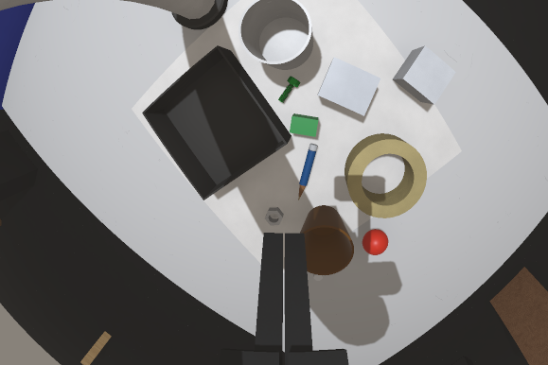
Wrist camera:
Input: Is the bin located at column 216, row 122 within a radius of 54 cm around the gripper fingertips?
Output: Yep.
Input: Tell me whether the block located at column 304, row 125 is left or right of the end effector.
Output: right
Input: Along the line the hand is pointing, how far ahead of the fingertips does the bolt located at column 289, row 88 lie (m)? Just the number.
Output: 0.296
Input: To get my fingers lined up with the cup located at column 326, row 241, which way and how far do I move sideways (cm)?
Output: 6.5 right
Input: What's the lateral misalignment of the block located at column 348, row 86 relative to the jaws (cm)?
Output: 8.0 right
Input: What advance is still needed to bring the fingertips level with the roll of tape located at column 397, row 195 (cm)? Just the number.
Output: 22.8
